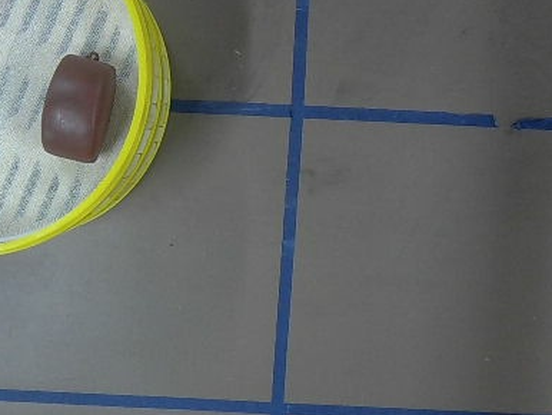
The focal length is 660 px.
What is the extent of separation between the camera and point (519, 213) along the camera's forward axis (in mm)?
531

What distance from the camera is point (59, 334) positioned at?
52.2 centimetres

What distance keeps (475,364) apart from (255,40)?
0.31 m

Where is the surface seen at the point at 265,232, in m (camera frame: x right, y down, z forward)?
(-0.009, 0.020, 0.521)

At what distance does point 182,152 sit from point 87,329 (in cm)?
16.1

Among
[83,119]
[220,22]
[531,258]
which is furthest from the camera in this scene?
[531,258]

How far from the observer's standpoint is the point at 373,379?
54.3cm

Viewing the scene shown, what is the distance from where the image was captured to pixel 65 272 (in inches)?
20.30

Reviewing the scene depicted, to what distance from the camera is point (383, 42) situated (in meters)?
0.51

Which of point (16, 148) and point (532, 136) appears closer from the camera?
point (16, 148)

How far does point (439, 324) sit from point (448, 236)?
0.232ft

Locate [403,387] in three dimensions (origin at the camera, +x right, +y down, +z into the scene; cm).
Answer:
(10.3, 14.4, 54.6)

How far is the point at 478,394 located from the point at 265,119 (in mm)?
280

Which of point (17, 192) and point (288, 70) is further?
point (288, 70)

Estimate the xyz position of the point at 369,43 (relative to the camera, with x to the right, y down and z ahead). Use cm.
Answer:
(7.1, -12.5, 50.5)

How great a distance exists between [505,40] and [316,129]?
0.518 feet

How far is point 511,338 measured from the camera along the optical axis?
54.5cm

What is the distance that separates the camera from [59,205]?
420mm

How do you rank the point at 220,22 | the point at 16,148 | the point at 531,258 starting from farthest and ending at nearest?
the point at 531,258 → the point at 220,22 → the point at 16,148

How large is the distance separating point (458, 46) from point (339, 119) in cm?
10.5

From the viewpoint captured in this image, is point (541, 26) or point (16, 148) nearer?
point (16, 148)

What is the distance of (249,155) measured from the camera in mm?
511

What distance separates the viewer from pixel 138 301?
0.52 m
